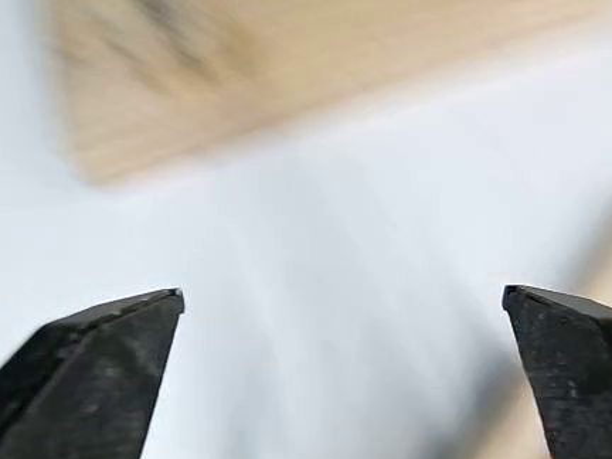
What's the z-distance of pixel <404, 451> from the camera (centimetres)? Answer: Approximately 13.5 centimetres.
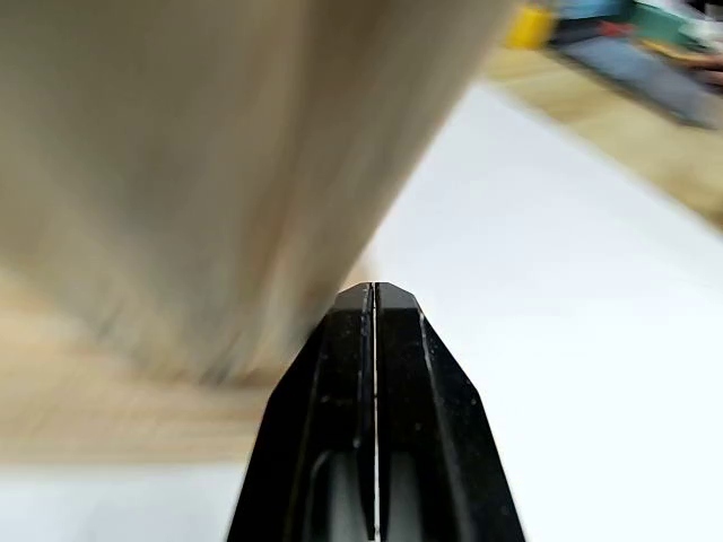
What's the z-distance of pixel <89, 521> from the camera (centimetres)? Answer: Approximately 9.5 centimetres.
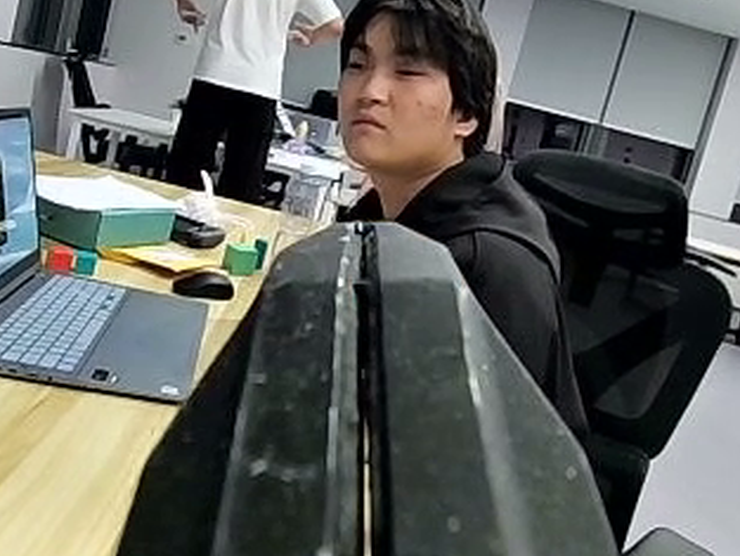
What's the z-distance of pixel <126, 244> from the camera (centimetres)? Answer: Approximately 127.5 centimetres.
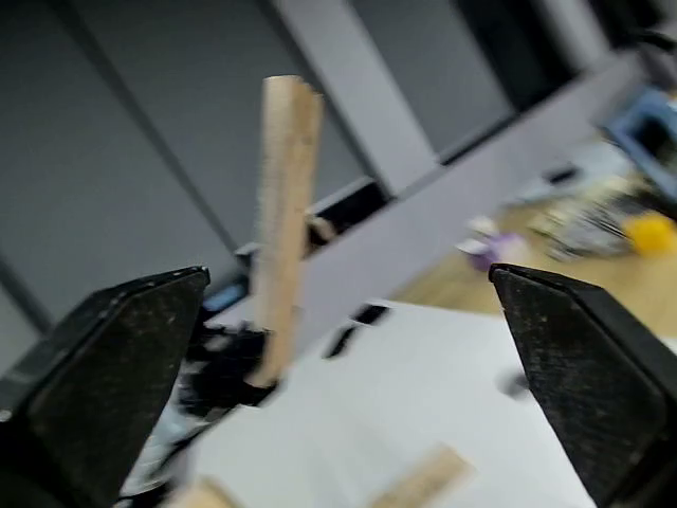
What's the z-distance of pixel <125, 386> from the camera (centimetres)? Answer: Approximately 6.2 centimetres.
